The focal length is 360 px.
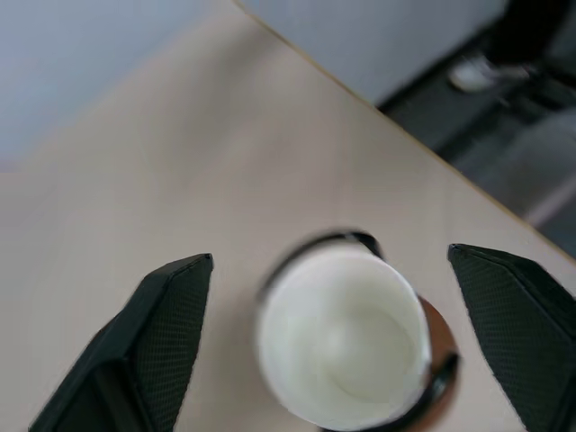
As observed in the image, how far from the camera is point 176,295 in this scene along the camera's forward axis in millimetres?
77

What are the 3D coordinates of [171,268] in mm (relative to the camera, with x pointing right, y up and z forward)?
(-28, -12, 85)

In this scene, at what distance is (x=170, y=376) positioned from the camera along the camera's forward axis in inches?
2.83

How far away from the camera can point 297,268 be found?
0.187 metres

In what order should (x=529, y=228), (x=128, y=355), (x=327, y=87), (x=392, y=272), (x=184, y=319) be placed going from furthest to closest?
(x=327, y=87), (x=529, y=228), (x=392, y=272), (x=184, y=319), (x=128, y=355)

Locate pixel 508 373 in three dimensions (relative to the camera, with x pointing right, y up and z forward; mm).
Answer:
(48, -34, 76)

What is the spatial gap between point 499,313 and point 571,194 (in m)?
0.378

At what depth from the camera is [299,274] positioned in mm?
188

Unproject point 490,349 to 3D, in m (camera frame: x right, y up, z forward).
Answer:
(0.048, -0.032, 0.084)

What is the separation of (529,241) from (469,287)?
197 millimetres

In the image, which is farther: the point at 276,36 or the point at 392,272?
the point at 276,36

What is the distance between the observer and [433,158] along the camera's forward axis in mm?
301

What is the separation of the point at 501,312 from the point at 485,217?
0.702 feet

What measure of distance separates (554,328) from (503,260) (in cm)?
2.0

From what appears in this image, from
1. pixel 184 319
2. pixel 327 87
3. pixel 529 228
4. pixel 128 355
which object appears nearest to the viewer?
pixel 128 355

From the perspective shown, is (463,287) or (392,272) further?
(392,272)

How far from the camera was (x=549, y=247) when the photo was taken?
0.790 feet

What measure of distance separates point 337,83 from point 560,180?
0.821ft

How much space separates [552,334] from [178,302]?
7.3 centimetres

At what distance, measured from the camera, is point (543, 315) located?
0.211ft

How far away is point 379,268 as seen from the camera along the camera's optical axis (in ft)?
0.580

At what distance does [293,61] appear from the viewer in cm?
40.4

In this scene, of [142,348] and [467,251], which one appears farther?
[467,251]
